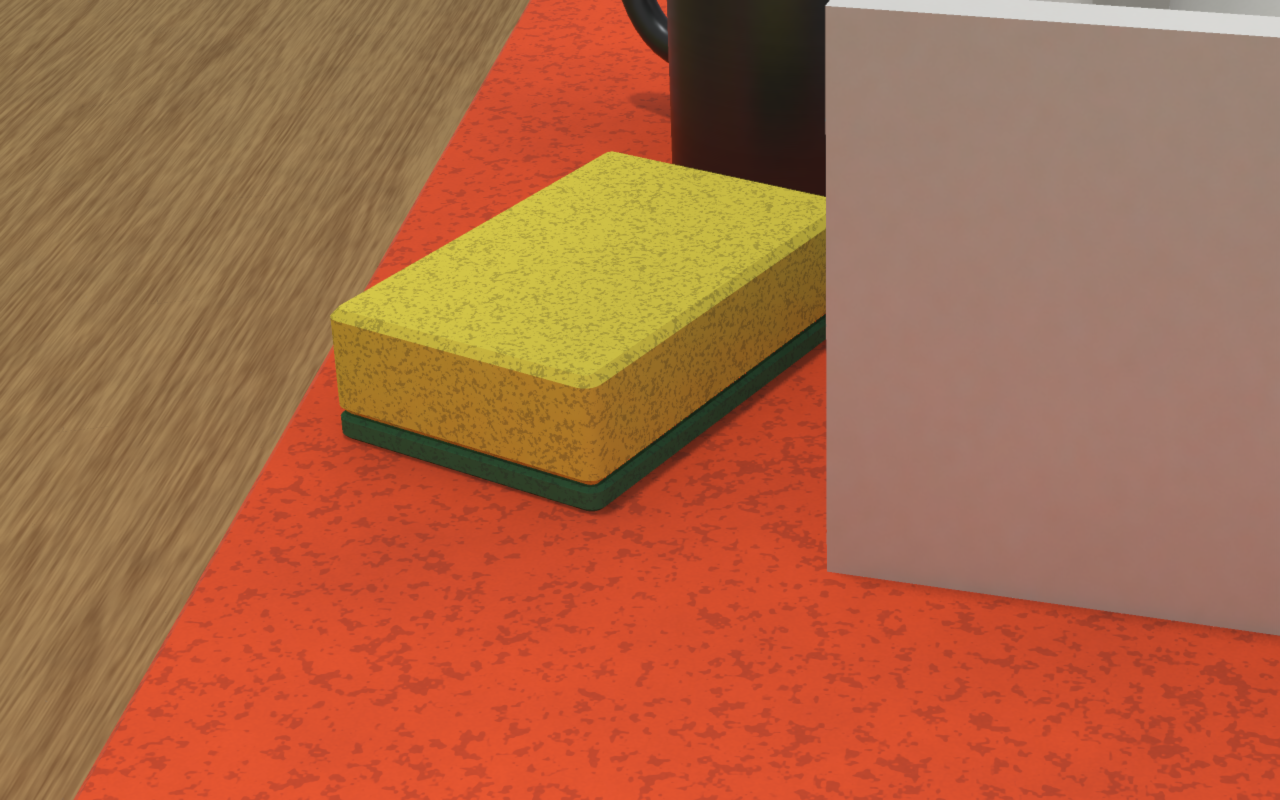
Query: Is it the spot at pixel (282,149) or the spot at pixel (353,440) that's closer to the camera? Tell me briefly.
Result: It's the spot at pixel (353,440).
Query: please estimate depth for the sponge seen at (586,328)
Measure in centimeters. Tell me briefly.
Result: 53.0 cm.
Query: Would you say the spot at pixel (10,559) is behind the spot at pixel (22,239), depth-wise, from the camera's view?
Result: no
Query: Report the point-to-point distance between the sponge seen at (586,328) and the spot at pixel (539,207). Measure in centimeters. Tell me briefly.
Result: Around 7.0 cm.
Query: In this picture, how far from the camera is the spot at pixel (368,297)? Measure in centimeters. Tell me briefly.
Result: That's 54.9 cm.
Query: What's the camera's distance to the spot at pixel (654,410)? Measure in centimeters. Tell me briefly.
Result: The camera is 53.1 cm from the spot at pixel (654,410).
